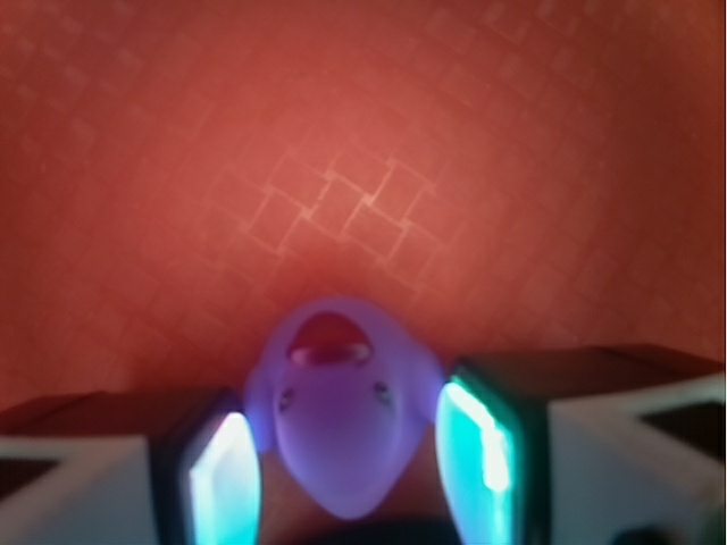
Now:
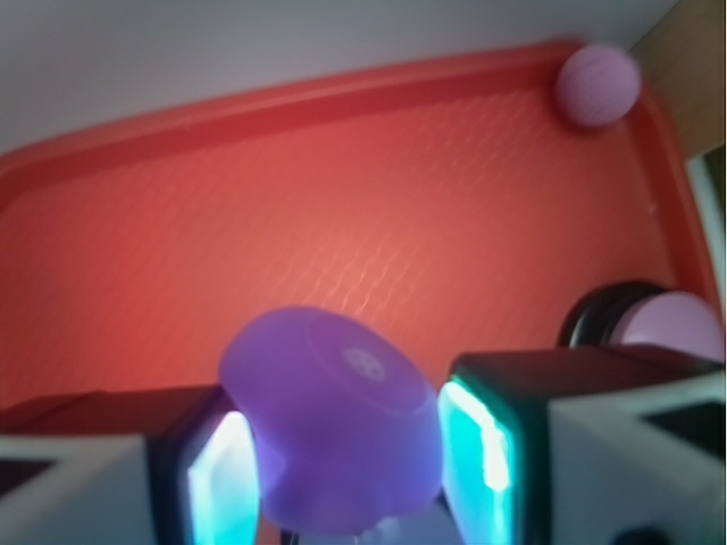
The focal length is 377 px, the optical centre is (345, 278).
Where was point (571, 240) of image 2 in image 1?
out of view
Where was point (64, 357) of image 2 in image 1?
out of view
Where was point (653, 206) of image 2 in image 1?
out of view
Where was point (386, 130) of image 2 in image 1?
out of view
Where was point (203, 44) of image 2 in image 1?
out of view
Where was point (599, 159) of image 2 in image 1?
out of view
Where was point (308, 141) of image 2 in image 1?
out of view
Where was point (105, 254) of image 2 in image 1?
out of view
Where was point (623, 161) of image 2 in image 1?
out of view
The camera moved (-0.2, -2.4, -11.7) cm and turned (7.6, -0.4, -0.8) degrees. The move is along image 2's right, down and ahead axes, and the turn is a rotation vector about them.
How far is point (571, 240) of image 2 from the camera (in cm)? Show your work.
In image 1: out of view, so can't triangulate
Depth by eye: about 19.8 cm
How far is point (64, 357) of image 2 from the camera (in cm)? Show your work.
In image 1: out of view, so can't triangulate
Depth by eye: about 18.2 cm
